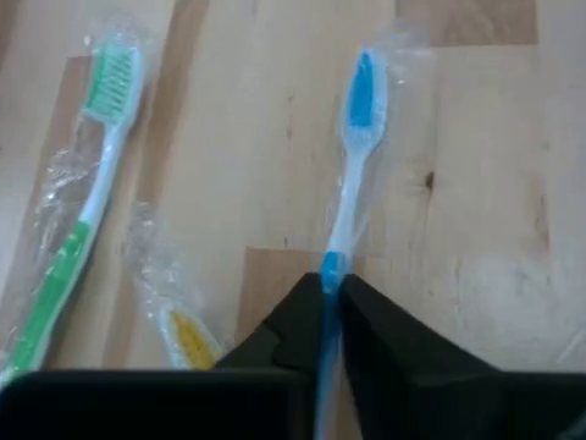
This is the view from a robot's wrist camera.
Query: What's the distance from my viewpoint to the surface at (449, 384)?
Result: 45 mm
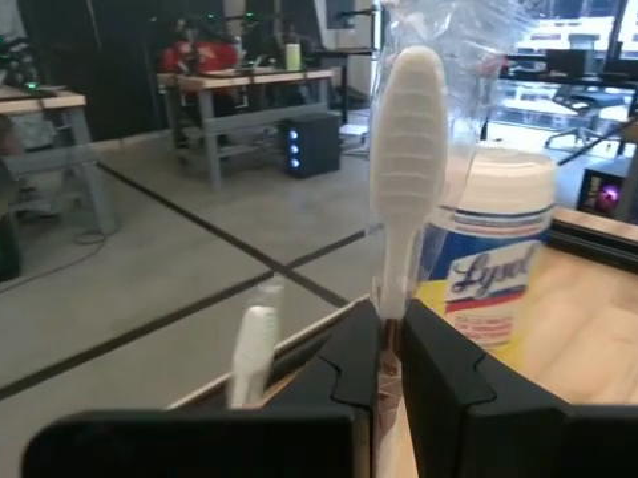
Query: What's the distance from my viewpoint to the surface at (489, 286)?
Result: 327 mm
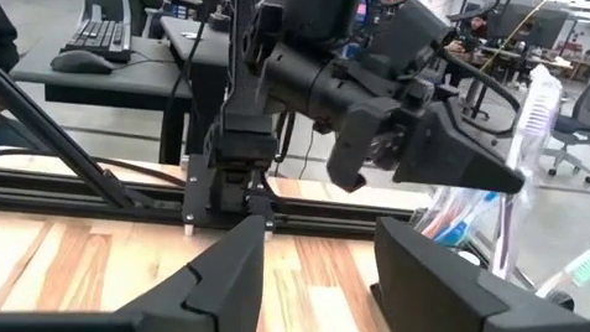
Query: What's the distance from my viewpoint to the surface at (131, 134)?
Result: 2674 mm
